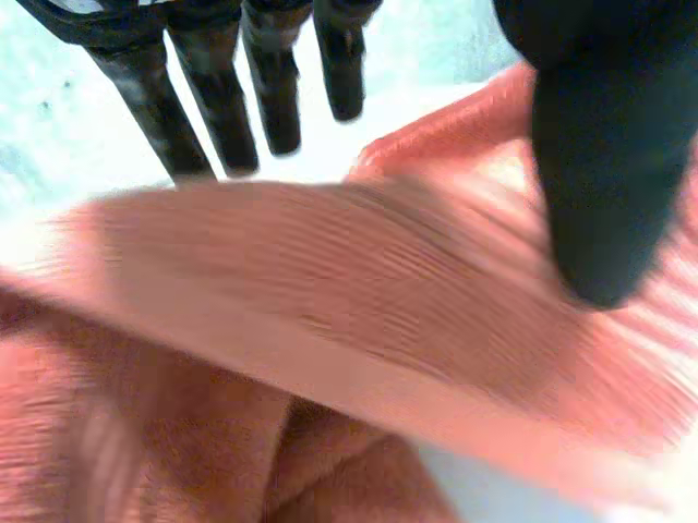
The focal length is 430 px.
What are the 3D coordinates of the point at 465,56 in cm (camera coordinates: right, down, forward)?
(31.7, -57.8, 117.4)

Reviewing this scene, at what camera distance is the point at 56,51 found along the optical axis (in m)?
0.538

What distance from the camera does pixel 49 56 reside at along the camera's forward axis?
0.534 m

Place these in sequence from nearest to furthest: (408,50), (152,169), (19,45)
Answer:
(19,45) < (152,169) < (408,50)

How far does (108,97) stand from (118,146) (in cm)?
6.6

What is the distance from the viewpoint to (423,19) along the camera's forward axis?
1.020 m

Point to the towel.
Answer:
[328,283]

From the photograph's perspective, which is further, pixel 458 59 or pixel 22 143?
pixel 458 59

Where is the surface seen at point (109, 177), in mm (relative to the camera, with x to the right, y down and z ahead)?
(-345, -127, 610)

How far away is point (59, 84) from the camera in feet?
1.795

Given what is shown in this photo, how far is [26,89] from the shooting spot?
1.723ft

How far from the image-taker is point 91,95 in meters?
0.574

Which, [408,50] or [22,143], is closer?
[22,143]

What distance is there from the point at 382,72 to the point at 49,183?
0.697 meters

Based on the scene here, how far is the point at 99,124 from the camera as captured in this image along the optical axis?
588mm

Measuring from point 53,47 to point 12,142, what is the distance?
0.131 metres

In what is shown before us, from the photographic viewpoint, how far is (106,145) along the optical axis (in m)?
0.599

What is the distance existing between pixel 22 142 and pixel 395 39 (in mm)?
764
